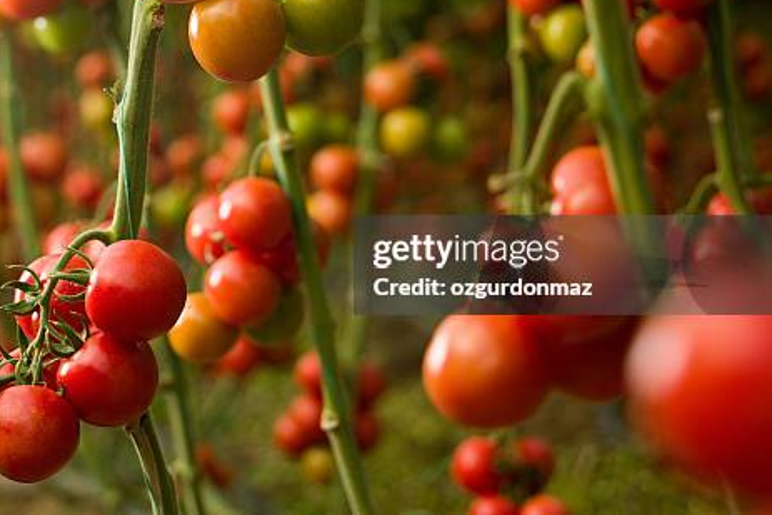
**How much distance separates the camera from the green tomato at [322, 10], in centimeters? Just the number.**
92.3

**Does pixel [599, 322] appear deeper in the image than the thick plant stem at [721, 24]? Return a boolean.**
false

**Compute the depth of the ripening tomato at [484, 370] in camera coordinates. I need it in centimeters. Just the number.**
81.8

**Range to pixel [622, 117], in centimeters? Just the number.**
85.6

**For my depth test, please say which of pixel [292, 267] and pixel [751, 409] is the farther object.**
pixel [292, 267]

